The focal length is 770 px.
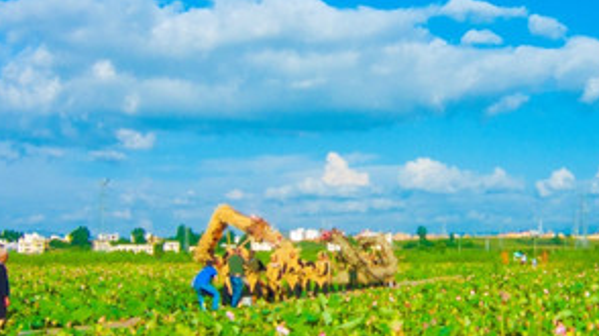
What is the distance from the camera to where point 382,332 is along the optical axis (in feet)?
18.3

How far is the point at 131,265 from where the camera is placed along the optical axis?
28.1 meters

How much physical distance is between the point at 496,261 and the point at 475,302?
20793mm

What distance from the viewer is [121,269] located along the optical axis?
24222 millimetres

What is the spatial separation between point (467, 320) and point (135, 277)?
562 inches

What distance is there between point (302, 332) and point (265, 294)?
9.63 metres

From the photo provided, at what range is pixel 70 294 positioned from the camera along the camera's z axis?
13.4m

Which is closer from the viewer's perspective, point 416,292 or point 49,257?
point 416,292

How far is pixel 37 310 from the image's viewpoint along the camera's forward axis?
11.6 m

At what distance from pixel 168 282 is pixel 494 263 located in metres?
13.5

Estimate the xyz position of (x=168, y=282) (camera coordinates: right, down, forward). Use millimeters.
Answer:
(-2903, 2571, 17778)

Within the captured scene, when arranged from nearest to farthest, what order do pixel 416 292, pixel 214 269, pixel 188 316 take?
1. pixel 188 316
2. pixel 416 292
3. pixel 214 269

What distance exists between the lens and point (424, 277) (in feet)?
71.1

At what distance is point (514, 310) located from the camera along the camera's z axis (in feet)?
22.7

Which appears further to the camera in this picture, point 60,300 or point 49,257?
point 49,257

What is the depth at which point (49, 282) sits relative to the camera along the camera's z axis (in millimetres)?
17303

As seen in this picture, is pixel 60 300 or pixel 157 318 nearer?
pixel 157 318

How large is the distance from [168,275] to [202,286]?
316 inches

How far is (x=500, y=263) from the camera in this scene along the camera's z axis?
25.6m

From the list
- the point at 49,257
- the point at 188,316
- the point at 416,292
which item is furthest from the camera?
the point at 49,257

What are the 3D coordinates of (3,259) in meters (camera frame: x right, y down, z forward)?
(-3.58, 1.13, 9.89)

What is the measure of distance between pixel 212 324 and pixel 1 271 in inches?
176

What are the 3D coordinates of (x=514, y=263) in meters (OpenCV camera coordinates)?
(6.66, 2.98, 23.38)
